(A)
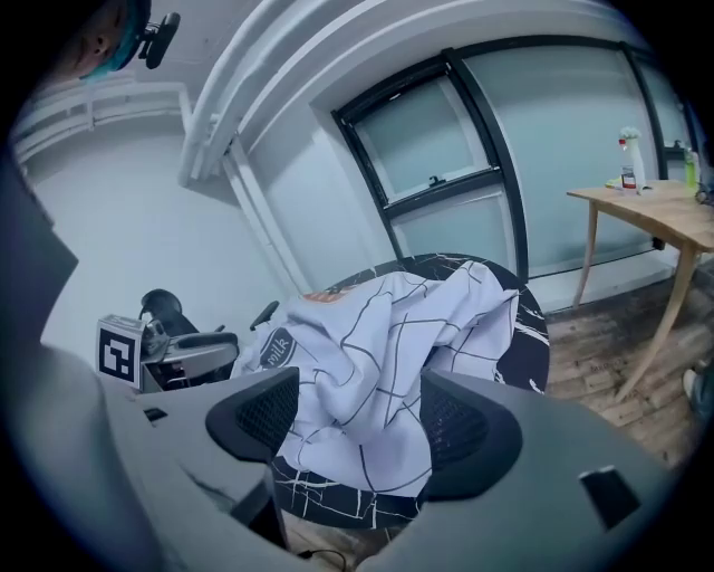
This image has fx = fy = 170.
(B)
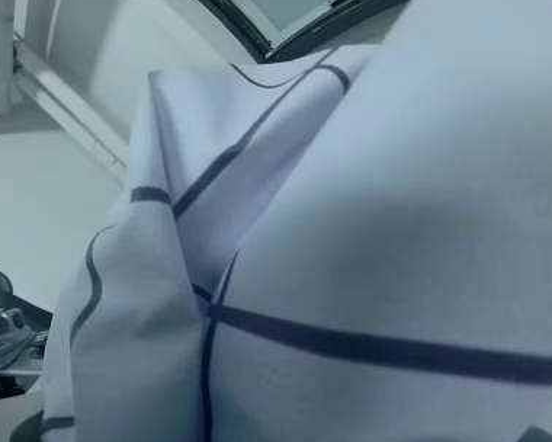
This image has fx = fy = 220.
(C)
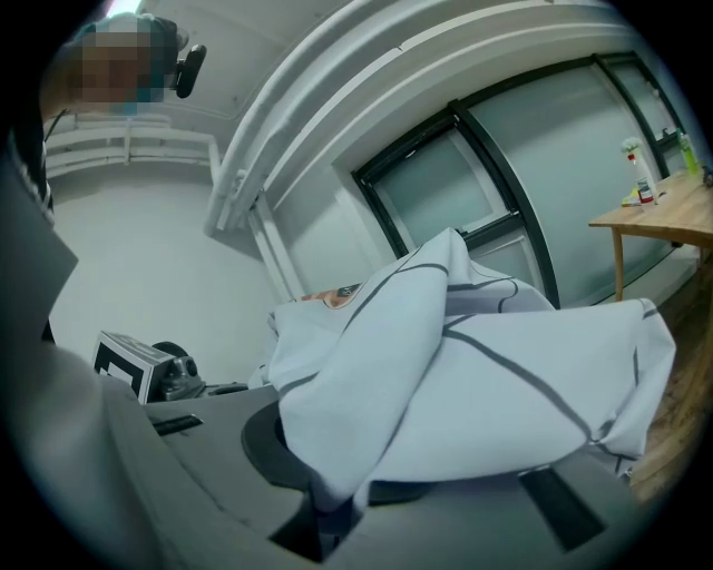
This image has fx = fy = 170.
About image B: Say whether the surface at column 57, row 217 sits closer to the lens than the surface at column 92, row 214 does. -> yep
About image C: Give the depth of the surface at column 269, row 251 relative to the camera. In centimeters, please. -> Looks like 123.9 cm.
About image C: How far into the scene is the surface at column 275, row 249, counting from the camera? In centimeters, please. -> Close to 117.6 cm.
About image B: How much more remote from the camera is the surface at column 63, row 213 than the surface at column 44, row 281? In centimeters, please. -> Just about 19.2 cm.
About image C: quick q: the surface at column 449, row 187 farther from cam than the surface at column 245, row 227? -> nope
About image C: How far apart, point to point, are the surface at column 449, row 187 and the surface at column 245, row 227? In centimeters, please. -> Approximately 185.5 cm.
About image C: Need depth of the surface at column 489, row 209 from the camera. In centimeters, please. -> Roughly 88.8 cm from the viewpoint.
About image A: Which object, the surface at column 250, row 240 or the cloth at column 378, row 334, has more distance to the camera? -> The surface at column 250, row 240, by depth.
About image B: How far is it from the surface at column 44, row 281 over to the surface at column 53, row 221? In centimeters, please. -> The distance is about 36.3 cm.
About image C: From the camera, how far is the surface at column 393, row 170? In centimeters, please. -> It's 110.3 cm away.
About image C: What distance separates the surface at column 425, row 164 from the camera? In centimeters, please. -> It's roughly 99.0 cm from the lens.
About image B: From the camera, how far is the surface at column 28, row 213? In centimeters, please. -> Roughly 77.7 cm from the viewpoint.
